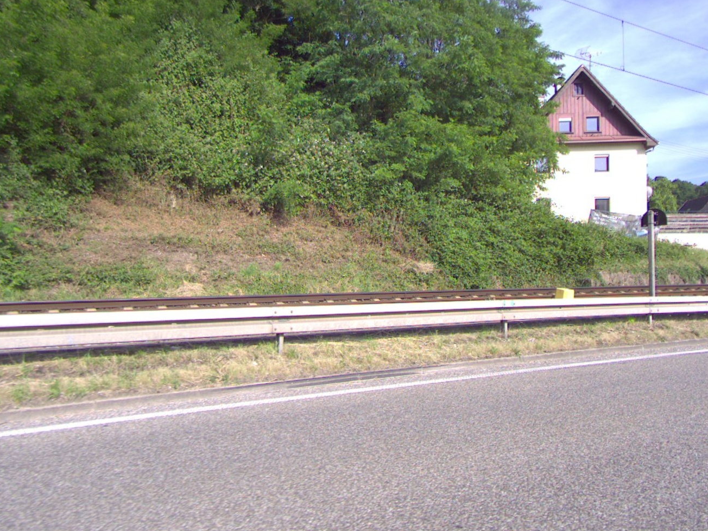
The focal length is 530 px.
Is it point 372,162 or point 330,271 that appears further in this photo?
point 372,162

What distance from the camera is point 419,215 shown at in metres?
19.4

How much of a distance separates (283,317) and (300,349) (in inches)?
16.7

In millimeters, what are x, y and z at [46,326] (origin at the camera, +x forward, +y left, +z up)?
(4906, 2965, -568)

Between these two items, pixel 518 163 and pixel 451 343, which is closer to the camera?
pixel 451 343

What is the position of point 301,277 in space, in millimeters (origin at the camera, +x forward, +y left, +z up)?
(15085, 1503, -320)

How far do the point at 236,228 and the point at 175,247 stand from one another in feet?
8.69

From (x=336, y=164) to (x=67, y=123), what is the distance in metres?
9.02

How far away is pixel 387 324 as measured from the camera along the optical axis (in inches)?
313

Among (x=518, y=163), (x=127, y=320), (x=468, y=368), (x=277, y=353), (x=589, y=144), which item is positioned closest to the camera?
(x=127, y=320)

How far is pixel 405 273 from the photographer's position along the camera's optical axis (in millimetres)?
17517

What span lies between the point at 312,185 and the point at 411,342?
13004mm

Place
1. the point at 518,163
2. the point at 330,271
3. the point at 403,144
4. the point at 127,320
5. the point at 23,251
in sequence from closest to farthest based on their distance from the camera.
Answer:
1. the point at 127,320
2. the point at 23,251
3. the point at 330,271
4. the point at 403,144
5. the point at 518,163

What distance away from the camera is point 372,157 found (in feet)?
65.5

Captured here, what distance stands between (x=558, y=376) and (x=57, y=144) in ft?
45.6

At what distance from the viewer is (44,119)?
13398 millimetres

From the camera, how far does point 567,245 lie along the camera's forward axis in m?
21.0

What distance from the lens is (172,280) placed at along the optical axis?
13.2 m

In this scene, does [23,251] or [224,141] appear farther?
[224,141]

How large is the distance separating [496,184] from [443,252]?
4.61 m

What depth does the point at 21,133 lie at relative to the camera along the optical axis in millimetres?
12780

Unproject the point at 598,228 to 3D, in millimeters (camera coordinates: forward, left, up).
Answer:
(22122, -9557, 1398)

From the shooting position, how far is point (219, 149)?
59.3ft
